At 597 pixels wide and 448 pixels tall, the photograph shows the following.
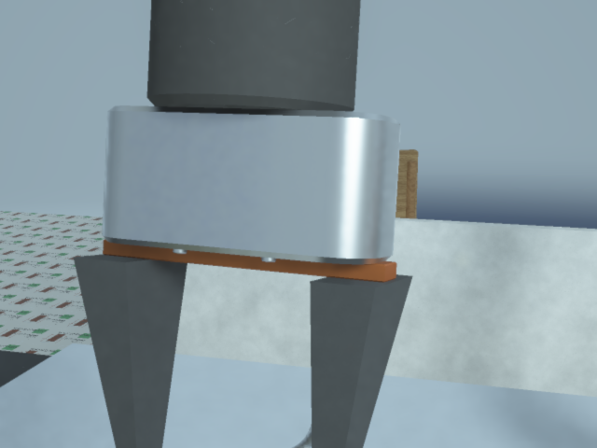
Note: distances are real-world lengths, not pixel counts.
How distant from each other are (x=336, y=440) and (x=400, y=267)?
112.0 centimetres

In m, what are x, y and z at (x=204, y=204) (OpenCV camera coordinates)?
(-0.032, -0.006, 0.304)

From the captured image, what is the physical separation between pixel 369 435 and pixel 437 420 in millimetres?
92

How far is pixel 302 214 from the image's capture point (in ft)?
0.955

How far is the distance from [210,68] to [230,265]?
72mm

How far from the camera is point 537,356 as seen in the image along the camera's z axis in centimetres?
137.5

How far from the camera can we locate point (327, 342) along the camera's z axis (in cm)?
29.1

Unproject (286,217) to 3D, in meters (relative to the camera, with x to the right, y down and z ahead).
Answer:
(-0.004, -0.002, 0.293)

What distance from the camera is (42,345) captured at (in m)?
3.457

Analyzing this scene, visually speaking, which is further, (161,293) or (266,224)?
(161,293)

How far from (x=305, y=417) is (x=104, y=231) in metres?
0.780

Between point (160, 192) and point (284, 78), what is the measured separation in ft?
0.201

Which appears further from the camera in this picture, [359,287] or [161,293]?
[161,293]

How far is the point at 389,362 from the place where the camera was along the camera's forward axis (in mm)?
1443

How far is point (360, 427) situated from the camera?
30.9 cm

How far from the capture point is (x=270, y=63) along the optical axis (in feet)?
0.932

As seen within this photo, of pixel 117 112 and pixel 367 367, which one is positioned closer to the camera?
pixel 367 367

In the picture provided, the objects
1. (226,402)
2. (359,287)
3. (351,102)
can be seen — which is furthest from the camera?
(226,402)

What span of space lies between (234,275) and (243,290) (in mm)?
29

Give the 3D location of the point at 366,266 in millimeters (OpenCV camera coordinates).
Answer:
(22, 14, 299)

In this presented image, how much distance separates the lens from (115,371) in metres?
0.327

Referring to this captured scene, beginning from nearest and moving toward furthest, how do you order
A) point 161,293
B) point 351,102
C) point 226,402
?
1. point 351,102
2. point 161,293
3. point 226,402

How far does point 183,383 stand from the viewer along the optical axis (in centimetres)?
117.3
